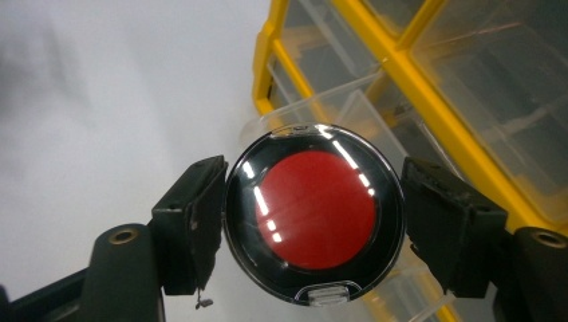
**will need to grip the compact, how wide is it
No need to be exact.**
2 inches

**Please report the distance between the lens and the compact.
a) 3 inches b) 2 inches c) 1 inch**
a)

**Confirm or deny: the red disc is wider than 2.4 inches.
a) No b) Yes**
a)

